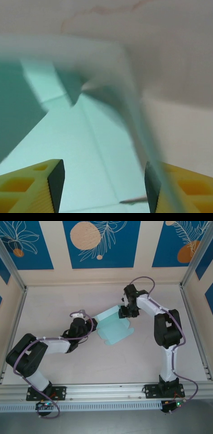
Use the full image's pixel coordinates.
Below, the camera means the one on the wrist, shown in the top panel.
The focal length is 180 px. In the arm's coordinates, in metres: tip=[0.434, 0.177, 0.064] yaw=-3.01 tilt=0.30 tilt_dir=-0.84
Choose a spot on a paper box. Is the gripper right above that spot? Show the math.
Paper box: pixel (80, 145)
Going straight down, the gripper lands at: (114, 135)
Offset right in the picture ≈ -0.027 m
Offset up in the picture ≈ -0.011 m
Picture right, in the arm's axes = (cos(yaw), sin(yaw)) = (cos(-3.01), sin(-3.01)) = (-0.991, -0.131)
Picture up, in the arm's axes = (-sin(yaw), cos(yaw)) = (0.131, -0.991)
Move = offset right × picture right + offset up × picture up = -0.027 × (-0.991, -0.131) + (-0.011) × (0.131, -0.991) = (0.025, 0.014) m
Target = tip + move = (0.434, 0.177) + (0.025, 0.014) = (0.459, 0.191) m
Length of the move = √(0.025² + 0.014²) = 0.029 m
Lined up (within 0.02 m)? 0.029 ≥ 0.02, so no
